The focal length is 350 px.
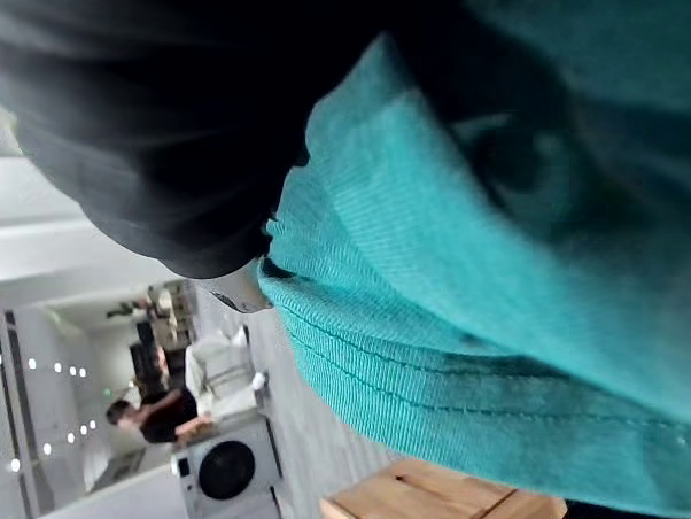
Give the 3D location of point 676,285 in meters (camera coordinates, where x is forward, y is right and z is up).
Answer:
(0.042, 0.040, -0.003)

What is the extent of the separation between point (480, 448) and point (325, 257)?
0.160 ft

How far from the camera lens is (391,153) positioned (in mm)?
57

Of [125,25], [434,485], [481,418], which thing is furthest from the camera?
[434,485]

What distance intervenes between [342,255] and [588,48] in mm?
49

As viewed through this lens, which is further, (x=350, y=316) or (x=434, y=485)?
(x=434, y=485)

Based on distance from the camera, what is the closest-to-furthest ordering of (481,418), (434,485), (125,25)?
(125,25), (481,418), (434,485)

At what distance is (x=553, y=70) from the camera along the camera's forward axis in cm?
5.0

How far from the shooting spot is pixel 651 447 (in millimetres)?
49

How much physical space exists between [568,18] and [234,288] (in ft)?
0.323

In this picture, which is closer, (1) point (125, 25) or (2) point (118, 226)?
(1) point (125, 25)

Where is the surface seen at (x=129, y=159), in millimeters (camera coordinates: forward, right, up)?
(57, -35, 16)

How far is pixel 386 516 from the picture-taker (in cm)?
77.6

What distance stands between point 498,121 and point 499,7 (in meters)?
0.016

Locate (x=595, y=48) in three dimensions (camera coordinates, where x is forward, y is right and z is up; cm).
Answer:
(4.7, 3.3, 2.8)

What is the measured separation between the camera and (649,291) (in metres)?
0.043

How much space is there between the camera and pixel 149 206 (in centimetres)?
6.4

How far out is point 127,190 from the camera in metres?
0.061

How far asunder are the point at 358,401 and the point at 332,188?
0.155ft

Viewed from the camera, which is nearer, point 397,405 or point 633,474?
point 633,474

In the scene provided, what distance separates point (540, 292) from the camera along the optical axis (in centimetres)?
4.9

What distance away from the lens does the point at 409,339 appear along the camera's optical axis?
0.067 meters

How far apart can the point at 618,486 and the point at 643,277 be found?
0.031 m
